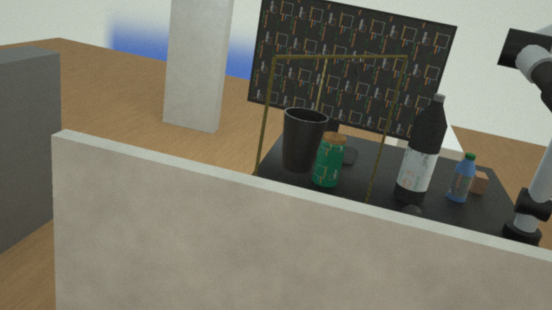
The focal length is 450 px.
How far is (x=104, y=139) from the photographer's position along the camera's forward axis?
413 millimetres

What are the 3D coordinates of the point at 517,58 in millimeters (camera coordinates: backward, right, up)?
(-806, 439, 175)

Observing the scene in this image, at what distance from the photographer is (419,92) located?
1.394 meters

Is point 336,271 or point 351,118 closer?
point 336,271

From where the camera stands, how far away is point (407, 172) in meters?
1.249

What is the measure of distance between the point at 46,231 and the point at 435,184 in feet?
6.072

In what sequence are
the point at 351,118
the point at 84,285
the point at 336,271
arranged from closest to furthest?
the point at 336,271
the point at 84,285
the point at 351,118

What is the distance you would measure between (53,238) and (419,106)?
1806 millimetres

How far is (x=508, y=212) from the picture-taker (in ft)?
4.366

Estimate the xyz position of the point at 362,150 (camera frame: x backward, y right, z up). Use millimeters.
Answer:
(-1624, 313, 17)

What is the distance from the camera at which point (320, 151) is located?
125.0 centimetres

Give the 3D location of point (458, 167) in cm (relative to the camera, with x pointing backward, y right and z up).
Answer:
(-131.4, 54.2, -3.6)

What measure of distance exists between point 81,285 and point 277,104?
45.16 inches

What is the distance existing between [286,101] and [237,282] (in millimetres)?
1160

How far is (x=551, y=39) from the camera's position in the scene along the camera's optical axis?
0.790 metres

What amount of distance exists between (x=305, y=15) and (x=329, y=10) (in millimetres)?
79

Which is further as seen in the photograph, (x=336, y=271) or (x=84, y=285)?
(x=84, y=285)

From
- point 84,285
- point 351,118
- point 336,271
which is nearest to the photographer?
point 336,271

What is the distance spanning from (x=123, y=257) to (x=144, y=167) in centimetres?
10.1

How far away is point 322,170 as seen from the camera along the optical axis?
1.255 m

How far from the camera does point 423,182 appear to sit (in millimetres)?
1244

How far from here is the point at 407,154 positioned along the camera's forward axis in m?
1.247
